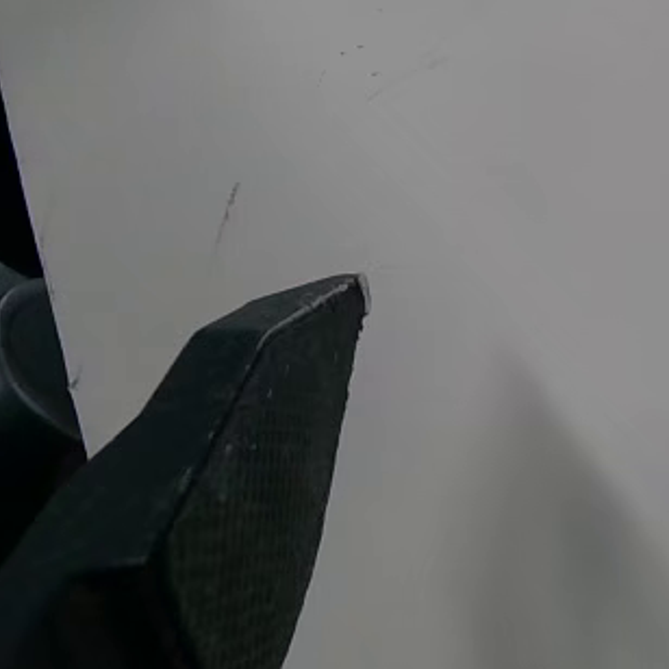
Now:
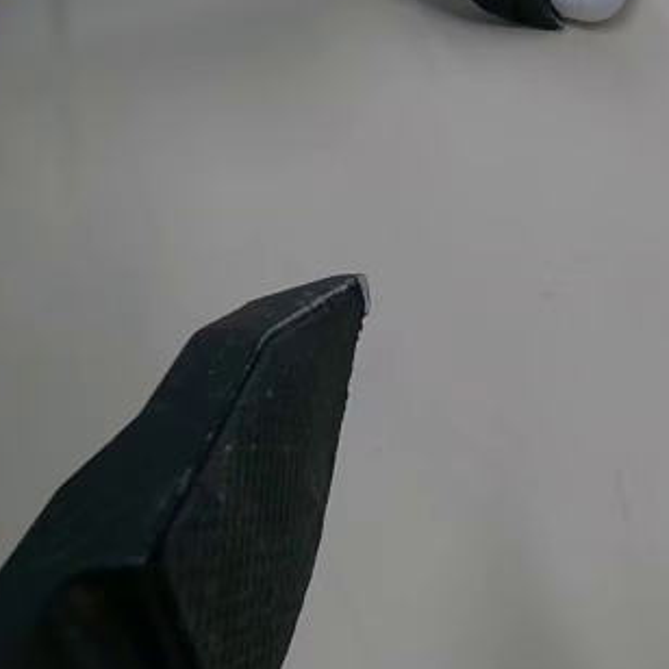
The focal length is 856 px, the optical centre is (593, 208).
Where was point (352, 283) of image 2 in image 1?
on the gripper
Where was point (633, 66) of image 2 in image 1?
out of view
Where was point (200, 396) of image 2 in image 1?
on the gripper
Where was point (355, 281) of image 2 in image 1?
on the gripper
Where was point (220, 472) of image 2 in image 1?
on the gripper
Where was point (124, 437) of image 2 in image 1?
on the gripper
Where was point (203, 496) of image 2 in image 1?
on the gripper
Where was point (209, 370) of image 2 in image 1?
on the gripper
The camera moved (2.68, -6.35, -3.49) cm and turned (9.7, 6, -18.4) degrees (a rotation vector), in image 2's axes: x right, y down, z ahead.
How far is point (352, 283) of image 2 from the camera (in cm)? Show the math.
Match in image 1: it moves with the camera, so can't triangulate
Depth by eye ≈ 10.1 cm
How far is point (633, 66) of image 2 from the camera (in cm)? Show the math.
Match in image 1: out of view, so can't triangulate
Depth by eye ≈ 33.2 cm
